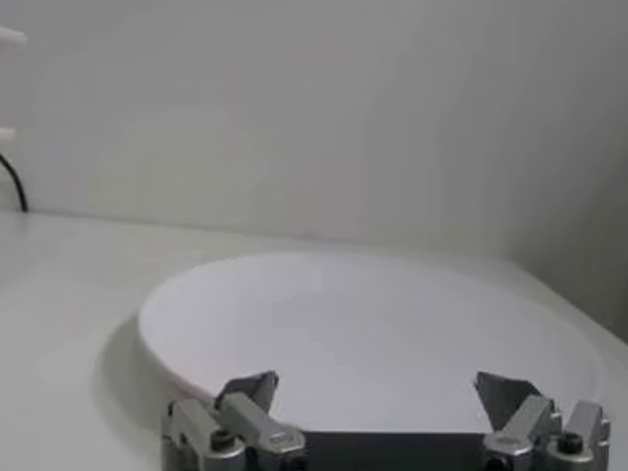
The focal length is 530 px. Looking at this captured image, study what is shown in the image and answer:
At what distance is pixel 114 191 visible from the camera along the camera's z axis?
0.700 m

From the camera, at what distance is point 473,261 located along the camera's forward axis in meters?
0.704

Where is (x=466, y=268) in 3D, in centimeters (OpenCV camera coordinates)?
(19.5, 4.2, 66.3)

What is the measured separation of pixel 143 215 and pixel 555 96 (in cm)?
56.7

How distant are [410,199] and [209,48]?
318 mm

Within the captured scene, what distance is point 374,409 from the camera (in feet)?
0.979

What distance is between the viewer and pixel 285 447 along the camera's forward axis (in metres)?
0.136

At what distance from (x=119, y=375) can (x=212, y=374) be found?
0.069 meters

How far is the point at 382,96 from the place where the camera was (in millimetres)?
688

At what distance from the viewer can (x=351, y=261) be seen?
0.517 meters

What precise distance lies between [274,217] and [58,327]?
0.371 meters

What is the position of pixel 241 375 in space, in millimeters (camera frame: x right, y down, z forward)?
(-42, 82, 310)

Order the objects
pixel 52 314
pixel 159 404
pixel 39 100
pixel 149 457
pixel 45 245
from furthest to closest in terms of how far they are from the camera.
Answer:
pixel 39 100 > pixel 45 245 > pixel 52 314 > pixel 159 404 > pixel 149 457

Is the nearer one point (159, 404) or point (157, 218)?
point (159, 404)

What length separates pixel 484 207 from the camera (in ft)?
2.392

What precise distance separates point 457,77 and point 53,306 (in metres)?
0.537

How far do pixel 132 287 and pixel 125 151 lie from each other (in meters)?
0.277

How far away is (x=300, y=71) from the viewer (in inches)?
26.64

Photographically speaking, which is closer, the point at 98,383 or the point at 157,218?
the point at 98,383

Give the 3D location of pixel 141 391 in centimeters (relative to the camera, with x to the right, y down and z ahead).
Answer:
(-9.8, 9.0, 30.8)

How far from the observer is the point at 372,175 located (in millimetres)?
711

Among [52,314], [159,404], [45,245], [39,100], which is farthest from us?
[39,100]

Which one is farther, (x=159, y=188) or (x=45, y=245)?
(x=159, y=188)
